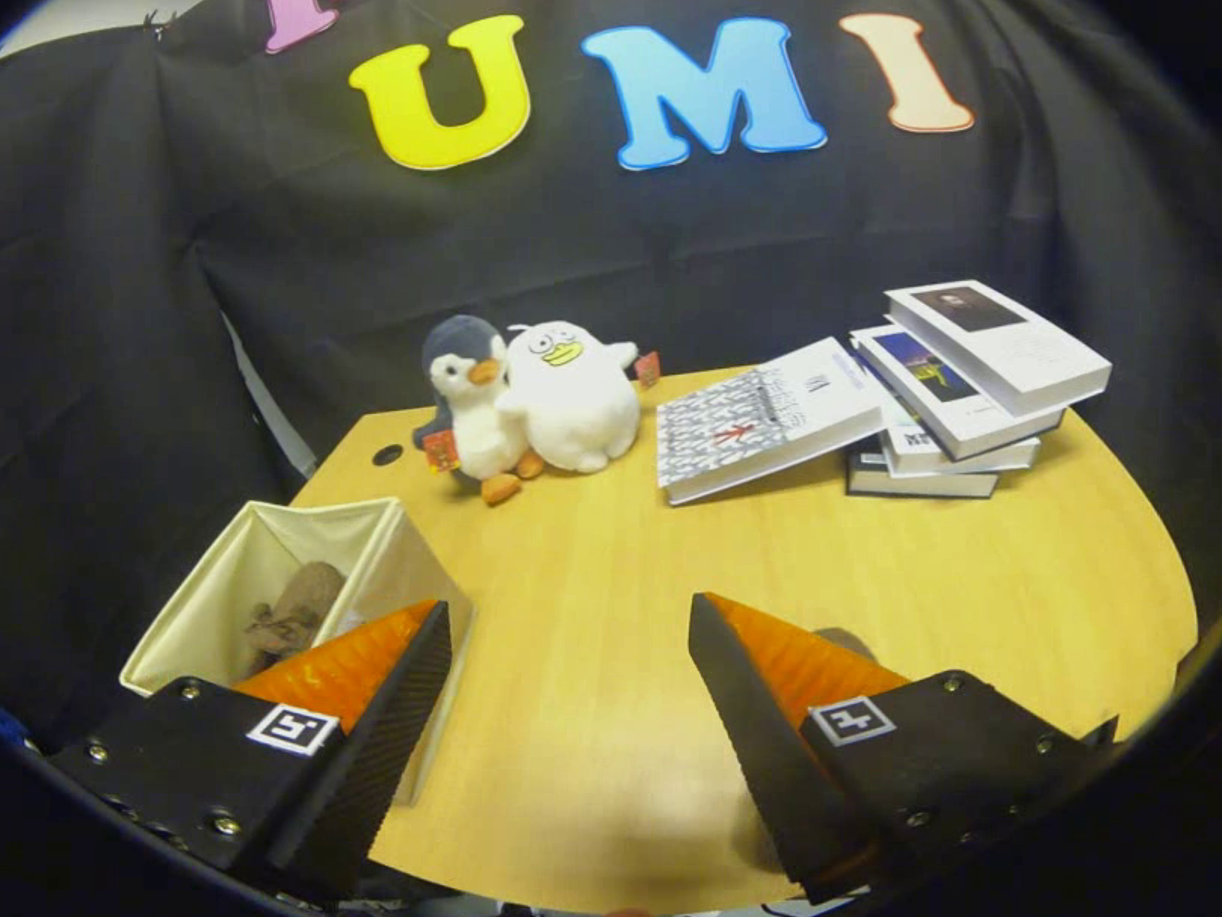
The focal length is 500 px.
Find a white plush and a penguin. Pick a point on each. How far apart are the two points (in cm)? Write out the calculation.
White plush: pixel (571, 392), depth ≈ 55.2 cm
Penguin: pixel (464, 351), depth ≈ 53.3 cm
Difference in the image plane ≈ 12.8 cm
Depth difference = 55.2 - 53.3 = 1.9 cm
Straight-line distance = √(difference in the image plane² + depth difference²) = √(12.8² + 1.9²) = 12.9 cm
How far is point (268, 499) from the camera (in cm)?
96.5
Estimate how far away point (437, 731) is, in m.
0.331
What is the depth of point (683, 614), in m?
0.386
